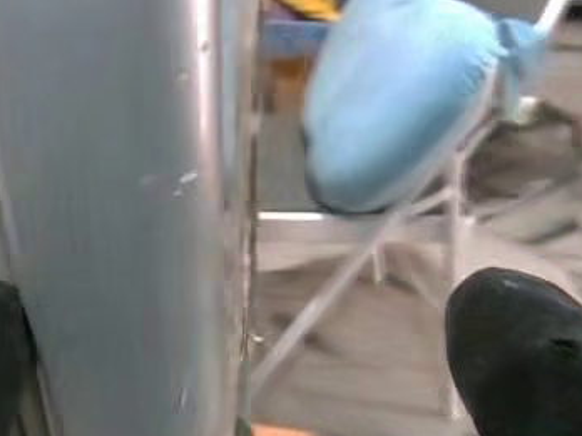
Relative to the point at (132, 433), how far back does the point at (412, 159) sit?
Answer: Around 74.7 cm deeper.
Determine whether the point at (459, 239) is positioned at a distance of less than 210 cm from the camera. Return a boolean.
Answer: True
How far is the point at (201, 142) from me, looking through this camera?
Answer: The depth is 9.2 cm.
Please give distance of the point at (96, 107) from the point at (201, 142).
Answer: 1.8 cm
